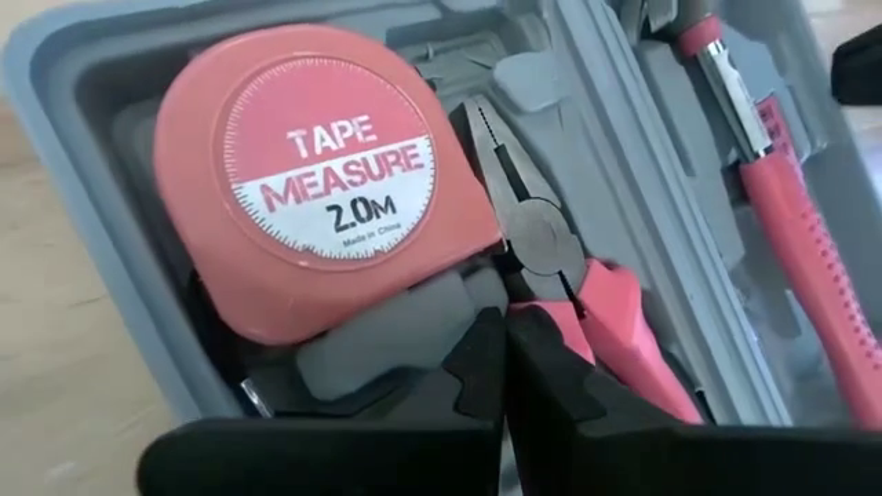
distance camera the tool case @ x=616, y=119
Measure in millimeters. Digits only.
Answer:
127
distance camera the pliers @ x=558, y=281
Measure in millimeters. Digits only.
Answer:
113
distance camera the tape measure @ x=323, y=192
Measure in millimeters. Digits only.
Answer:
85
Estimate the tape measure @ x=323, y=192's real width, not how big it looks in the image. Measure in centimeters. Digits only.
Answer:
5.8
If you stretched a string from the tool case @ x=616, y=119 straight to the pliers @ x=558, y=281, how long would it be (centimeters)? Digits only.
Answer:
5.2
